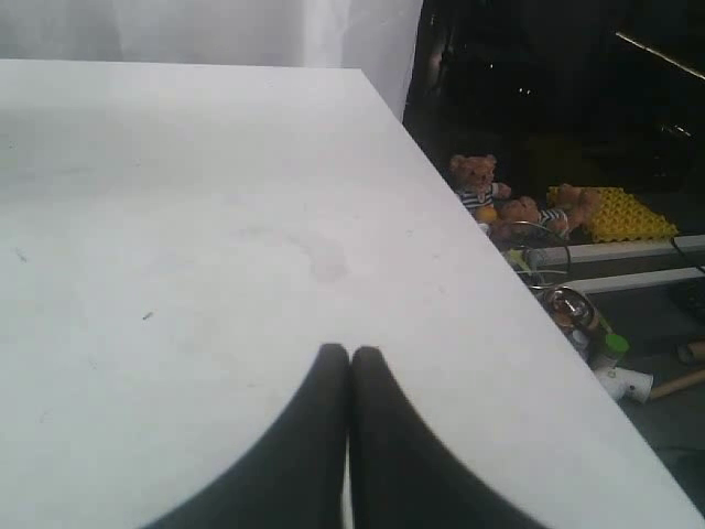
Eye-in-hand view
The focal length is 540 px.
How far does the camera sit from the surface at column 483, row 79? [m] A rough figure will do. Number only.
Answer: 2.4
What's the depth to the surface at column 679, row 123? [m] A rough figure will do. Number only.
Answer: 2.5
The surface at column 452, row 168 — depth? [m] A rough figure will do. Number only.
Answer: 1.6
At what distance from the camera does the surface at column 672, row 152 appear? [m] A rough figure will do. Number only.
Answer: 2.4
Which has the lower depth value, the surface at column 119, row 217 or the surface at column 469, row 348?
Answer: surface at column 469, row 348
